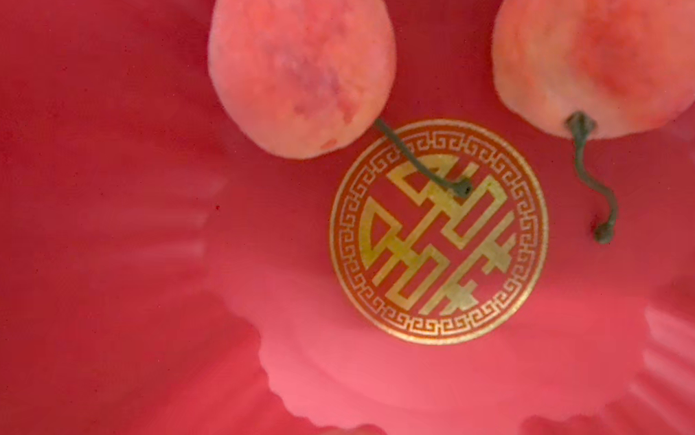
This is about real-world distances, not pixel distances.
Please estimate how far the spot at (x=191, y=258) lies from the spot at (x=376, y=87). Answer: ~7.5 cm
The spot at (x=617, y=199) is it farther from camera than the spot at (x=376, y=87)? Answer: yes
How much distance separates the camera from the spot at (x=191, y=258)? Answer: ~13.7 cm
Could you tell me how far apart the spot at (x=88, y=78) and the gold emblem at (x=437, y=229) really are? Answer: ~9.5 cm
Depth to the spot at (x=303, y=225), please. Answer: ~13.4 cm
